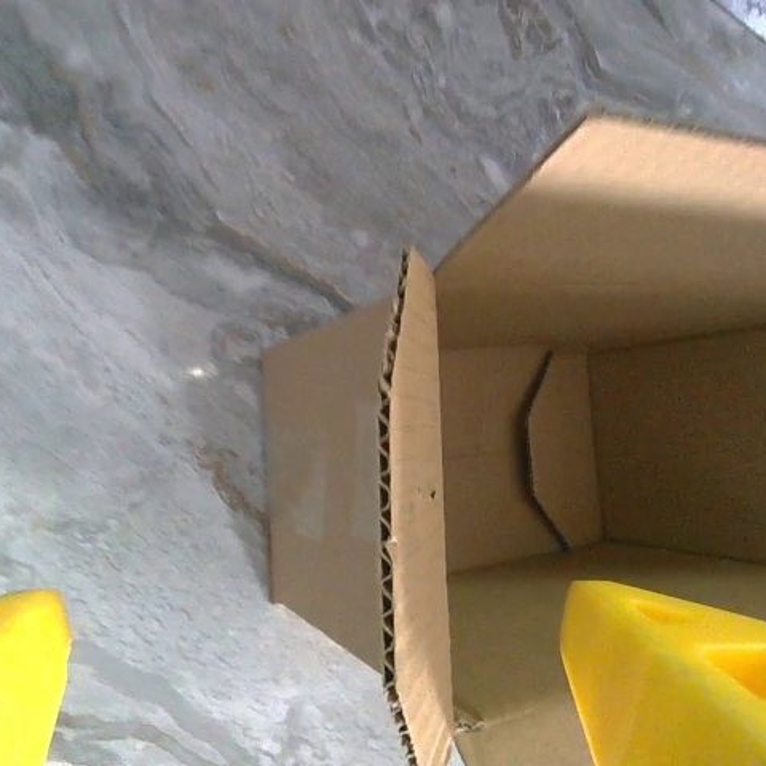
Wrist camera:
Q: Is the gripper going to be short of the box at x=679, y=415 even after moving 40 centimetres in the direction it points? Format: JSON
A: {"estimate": false}
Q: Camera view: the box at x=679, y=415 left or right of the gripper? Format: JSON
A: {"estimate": "right"}
